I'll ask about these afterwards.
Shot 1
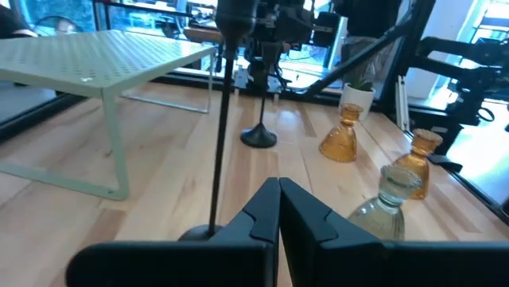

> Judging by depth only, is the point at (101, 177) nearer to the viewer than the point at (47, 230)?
Nope.
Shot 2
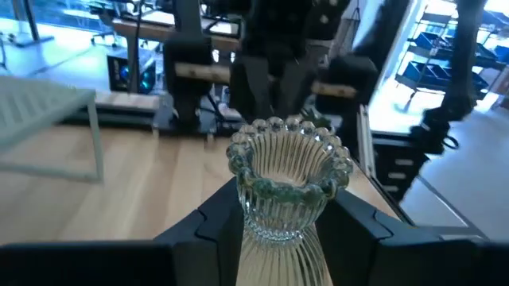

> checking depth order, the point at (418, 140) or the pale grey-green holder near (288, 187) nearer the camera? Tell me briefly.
That would be the pale grey-green holder near (288, 187).
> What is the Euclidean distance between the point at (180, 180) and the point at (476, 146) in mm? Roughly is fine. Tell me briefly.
I get 3883mm.
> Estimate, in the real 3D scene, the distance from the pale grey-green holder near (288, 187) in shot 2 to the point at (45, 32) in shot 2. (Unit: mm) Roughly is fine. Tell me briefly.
Just about 5210mm.
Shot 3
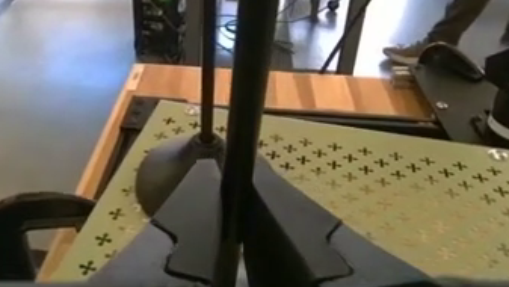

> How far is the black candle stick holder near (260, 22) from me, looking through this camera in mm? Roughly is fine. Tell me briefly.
72mm or so.
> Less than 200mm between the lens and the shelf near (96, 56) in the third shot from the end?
Nope.
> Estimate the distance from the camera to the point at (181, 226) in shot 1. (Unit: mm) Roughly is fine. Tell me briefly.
The point at (181, 226) in shot 1 sits about 289mm away.
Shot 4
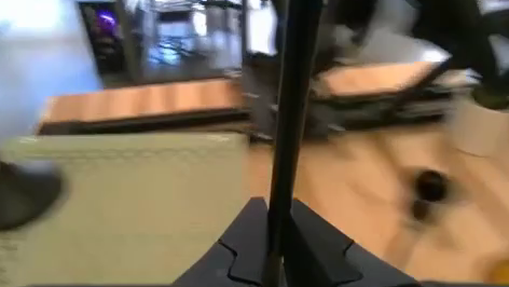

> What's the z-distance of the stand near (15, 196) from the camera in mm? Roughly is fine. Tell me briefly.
It's roughly 241mm from the lens.
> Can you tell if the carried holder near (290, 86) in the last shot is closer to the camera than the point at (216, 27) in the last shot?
Yep.
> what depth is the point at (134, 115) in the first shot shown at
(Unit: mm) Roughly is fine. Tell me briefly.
518mm or so.
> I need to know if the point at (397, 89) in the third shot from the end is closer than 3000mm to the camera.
Nope.
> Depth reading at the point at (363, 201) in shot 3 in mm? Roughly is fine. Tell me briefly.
Roughly 243mm.
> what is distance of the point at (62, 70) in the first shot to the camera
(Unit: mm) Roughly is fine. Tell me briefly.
Its depth is about 275mm.
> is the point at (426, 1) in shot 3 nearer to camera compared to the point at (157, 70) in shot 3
Nope.
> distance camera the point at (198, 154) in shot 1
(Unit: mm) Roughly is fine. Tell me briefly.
The depth is 427mm.
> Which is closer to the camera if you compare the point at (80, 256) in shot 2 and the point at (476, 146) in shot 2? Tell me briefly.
That would be the point at (80, 256) in shot 2.
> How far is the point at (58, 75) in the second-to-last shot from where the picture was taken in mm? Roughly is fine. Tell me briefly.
Somewhere near 2229mm.
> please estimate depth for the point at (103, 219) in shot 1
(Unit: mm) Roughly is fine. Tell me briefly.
It's about 283mm away.
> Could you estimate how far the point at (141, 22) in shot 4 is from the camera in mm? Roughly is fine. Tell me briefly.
It's about 2409mm away.
